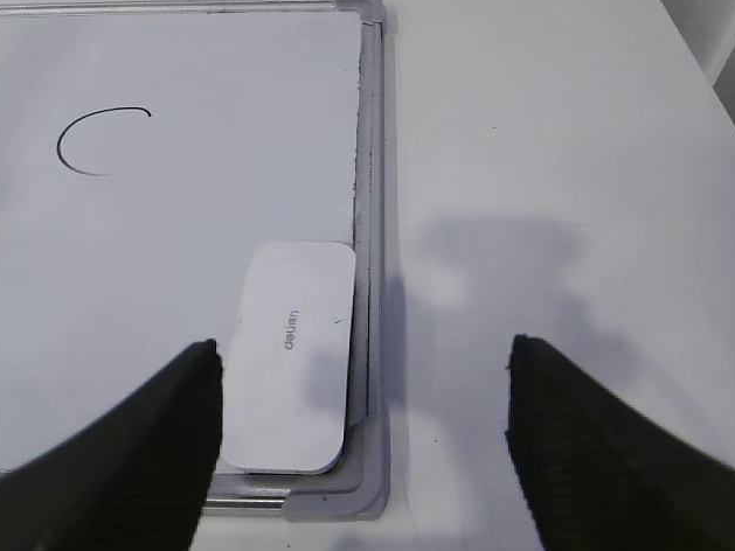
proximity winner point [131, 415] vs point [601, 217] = Point [131, 415].
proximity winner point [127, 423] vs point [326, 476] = Point [127, 423].
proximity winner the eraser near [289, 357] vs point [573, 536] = Point [573, 536].
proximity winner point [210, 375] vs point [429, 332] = Point [210, 375].
